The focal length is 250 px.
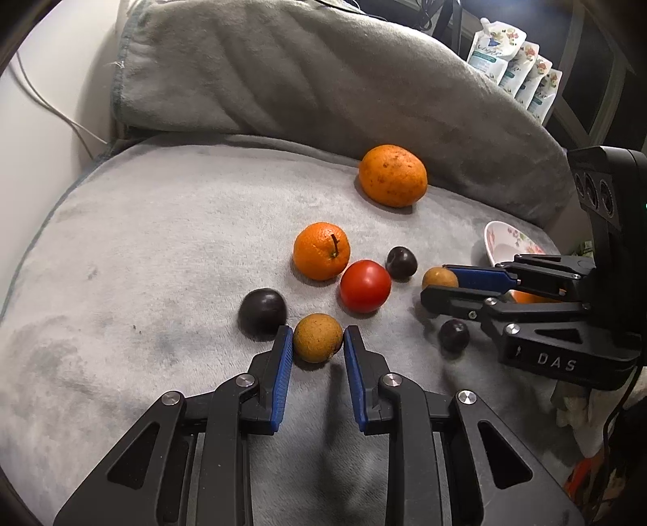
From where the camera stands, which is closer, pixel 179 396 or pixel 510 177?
pixel 179 396

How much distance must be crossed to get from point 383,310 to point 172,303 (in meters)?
0.131

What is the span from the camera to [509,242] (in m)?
0.244

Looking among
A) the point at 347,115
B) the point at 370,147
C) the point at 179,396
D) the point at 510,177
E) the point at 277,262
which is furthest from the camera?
the point at 510,177

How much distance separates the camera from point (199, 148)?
0.237 metres

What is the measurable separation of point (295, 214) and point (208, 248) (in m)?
0.077

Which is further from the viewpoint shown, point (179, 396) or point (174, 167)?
point (174, 167)

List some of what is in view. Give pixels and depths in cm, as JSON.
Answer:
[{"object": "small round brown fruit", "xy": [318, 338], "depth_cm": 11.5}, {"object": "soft grey blanket", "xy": [162, 251], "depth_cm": 14.3}]

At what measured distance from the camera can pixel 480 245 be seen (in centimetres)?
25.1

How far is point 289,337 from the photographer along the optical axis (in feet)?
0.366

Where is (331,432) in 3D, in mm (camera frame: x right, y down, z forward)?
(6, 78, 100)

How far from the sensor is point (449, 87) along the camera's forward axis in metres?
0.203

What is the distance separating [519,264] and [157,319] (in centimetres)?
24.1

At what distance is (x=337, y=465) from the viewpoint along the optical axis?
8.9 cm

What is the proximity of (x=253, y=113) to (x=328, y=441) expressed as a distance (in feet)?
0.997

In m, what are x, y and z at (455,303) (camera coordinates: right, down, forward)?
(0.080, 0.020, 0.128)

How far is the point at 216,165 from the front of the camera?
8.68 inches

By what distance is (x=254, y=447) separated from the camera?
87 mm
